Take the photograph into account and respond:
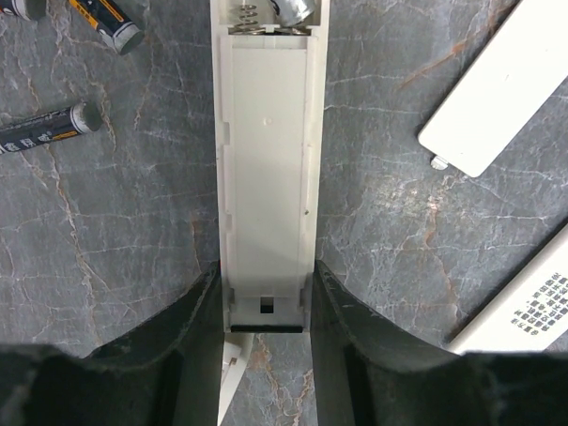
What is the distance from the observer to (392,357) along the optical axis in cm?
6.6

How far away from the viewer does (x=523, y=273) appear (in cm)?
14.1

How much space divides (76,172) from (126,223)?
2.5cm

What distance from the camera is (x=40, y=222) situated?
0.154m

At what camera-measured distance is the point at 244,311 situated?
0.131m

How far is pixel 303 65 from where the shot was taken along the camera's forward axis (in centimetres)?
10.3

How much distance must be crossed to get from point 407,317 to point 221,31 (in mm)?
120

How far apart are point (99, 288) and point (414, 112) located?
13.7 cm

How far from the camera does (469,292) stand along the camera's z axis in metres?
0.150

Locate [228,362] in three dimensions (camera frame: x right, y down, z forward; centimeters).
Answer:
(-2.0, 5.5, 14.8)

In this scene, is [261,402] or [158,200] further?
[261,402]

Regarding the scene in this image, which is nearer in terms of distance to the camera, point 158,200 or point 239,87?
point 239,87

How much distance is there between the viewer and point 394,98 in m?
0.126

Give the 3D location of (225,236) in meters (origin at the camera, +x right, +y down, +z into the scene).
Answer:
(-0.017, 0.007, 0.121)

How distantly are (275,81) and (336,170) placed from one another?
4.2 centimetres

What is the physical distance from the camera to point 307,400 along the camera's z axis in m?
0.178

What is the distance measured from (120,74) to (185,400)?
103 millimetres

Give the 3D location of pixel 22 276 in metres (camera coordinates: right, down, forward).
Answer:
(-0.109, 0.026, 0.165)

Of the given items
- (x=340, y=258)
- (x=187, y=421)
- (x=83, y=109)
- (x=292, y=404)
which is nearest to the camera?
(x=187, y=421)

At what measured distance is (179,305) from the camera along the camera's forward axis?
9.9 centimetres

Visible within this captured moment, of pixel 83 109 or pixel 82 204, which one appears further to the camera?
pixel 82 204

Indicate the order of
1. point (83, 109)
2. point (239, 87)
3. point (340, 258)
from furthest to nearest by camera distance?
point (340, 258), point (83, 109), point (239, 87)
